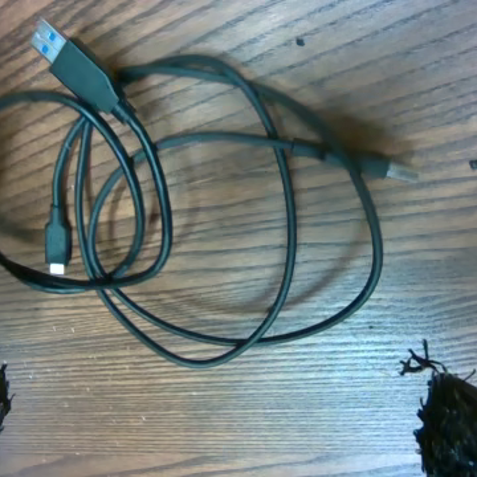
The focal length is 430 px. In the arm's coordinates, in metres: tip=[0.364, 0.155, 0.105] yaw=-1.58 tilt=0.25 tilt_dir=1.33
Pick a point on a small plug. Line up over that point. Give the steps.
Small plug: pixel (58, 243)
Where the gripper would land: (278, 226)
Gap right in the picture ≈ -0.113 m
Gap up in the picture ≈ -0.018 m
Picture right, in the arm's axes = (cos(yaw), sin(yaw)) = (cos(-1.58), sin(-1.58)) = (-0.009, -1.000)
Picture up, in the arm's axes = (-sin(yaw), cos(yaw)) = (1.000, -0.009)
Move = gap right · picture right + gap up · picture up = -0.113 · (-0.009, -1.000) + (-0.018) · (1.000, -0.009) = (-0.017, 0.113) m
Goal = tip + move = (0.364, 0.155) + (-0.017, 0.113) = (0.347, 0.268) m
Distance to move = √((-0.017)² + 0.113²) = 0.114 m
Already lined up (within 0.02 m)? 0.114 ≥ 0.02, so no
